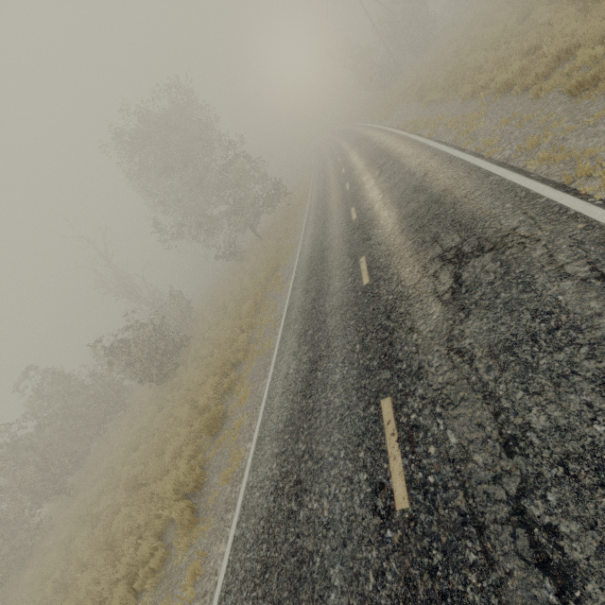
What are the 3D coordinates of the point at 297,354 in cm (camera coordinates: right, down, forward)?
(-14, 136, 798)

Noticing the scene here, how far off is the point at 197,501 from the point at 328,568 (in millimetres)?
5061

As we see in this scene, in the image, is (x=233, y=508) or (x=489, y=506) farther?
(x=233, y=508)

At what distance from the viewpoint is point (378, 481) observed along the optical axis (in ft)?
12.5

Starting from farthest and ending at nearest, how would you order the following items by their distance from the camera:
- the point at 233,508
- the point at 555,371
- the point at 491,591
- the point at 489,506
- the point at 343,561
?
the point at 233,508
the point at 343,561
the point at 555,371
the point at 489,506
the point at 491,591

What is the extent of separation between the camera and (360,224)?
10.7 meters

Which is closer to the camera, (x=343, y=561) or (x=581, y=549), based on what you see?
(x=581, y=549)

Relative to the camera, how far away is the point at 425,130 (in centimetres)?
1315

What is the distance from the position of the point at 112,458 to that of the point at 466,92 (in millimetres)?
23872

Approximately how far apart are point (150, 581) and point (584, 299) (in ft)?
30.3

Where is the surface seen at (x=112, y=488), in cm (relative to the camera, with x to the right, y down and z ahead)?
(-796, 781, 1271)

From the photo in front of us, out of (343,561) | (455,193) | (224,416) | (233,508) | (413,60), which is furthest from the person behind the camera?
(413,60)

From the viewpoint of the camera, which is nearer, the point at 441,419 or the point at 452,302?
the point at 441,419

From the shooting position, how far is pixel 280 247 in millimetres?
20062

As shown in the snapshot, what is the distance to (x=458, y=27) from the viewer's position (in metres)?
22.6

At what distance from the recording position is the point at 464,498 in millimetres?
3016

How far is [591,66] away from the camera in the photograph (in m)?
6.30

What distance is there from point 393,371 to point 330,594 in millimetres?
2849

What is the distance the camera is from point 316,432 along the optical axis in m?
5.34

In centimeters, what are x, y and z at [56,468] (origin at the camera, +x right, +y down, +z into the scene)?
(-1423, 959, 1748)

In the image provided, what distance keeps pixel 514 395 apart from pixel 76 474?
95.4ft

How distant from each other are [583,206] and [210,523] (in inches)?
343

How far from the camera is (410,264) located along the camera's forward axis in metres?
6.59
